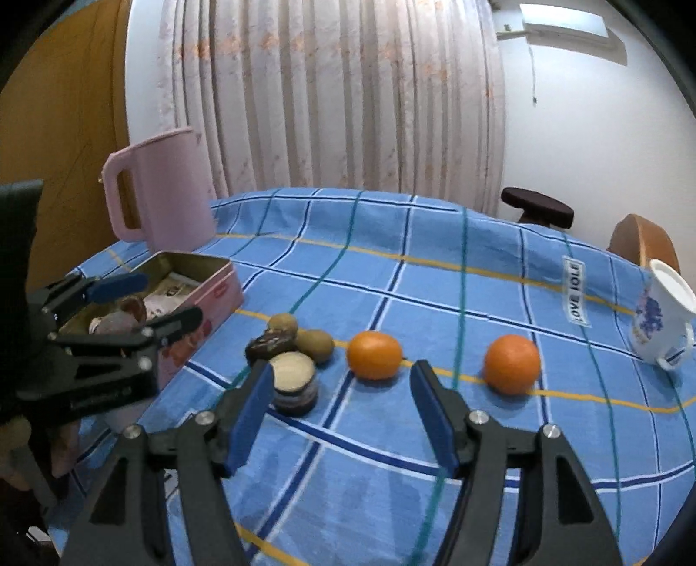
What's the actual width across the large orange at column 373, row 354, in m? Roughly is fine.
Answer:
0.04 meters.
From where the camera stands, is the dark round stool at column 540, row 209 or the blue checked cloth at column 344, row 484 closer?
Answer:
The blue checked cloth.
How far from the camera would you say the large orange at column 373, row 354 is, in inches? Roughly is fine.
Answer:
7 inches.
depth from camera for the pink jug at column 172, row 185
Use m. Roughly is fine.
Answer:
0.34 meters.
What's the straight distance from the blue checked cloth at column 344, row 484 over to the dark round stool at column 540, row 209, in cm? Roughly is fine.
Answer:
200 centimeters.
